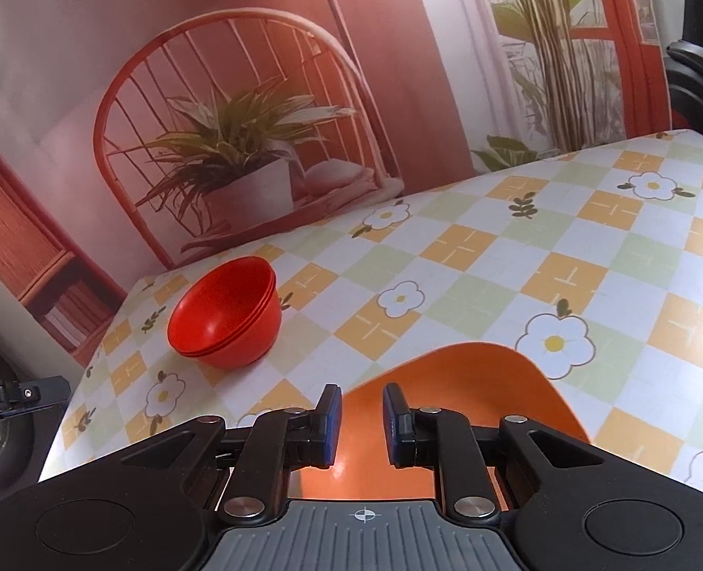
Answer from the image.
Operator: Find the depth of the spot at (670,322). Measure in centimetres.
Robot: 21.2 cm.
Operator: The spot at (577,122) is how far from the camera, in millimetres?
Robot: 509 mm.
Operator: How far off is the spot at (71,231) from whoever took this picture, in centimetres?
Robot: 54.8 cm.
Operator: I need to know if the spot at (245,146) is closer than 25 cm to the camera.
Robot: No.
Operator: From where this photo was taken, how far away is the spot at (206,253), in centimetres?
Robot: 64.5 cm.
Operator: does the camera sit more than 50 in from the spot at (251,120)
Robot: No.
